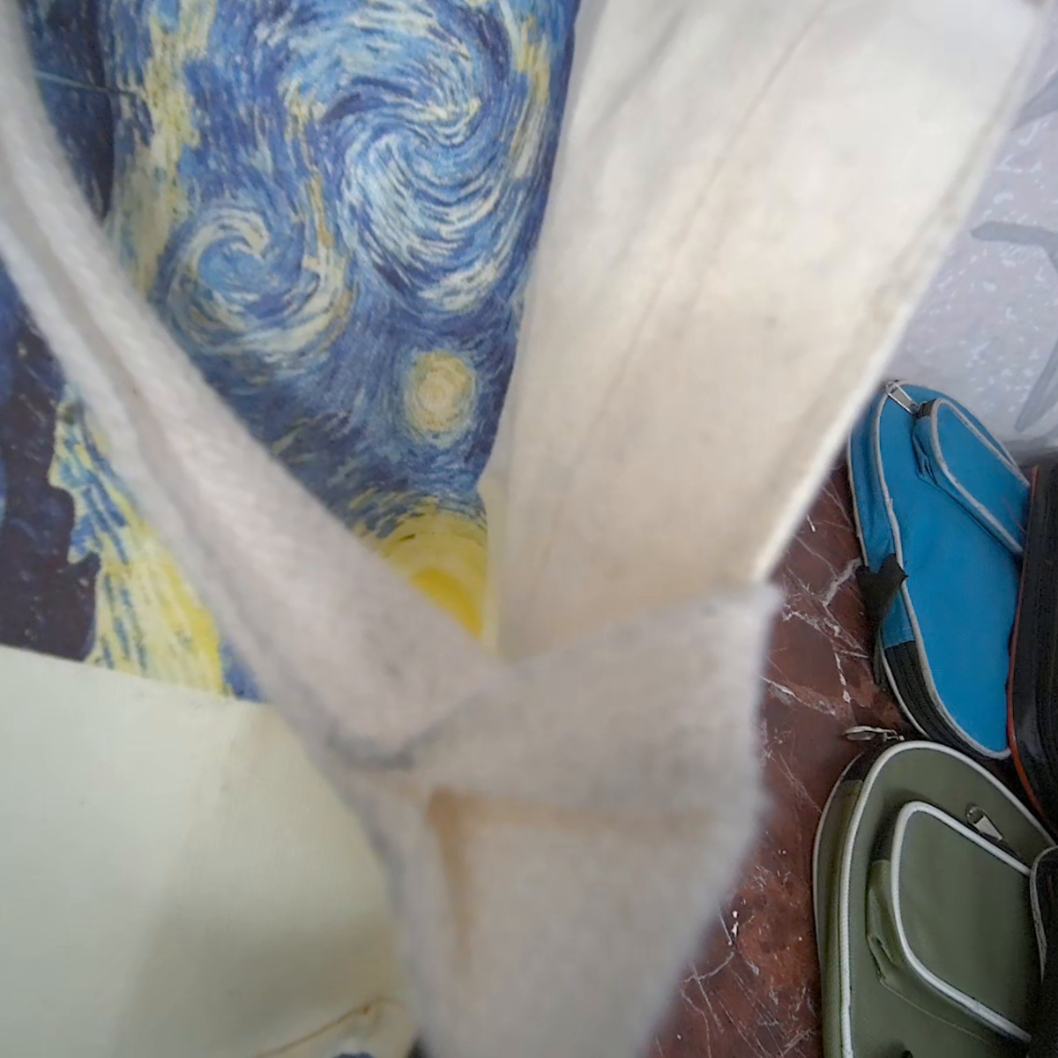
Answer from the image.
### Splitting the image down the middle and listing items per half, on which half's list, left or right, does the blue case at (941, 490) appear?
Right.

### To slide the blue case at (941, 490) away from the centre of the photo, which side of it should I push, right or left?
Left.

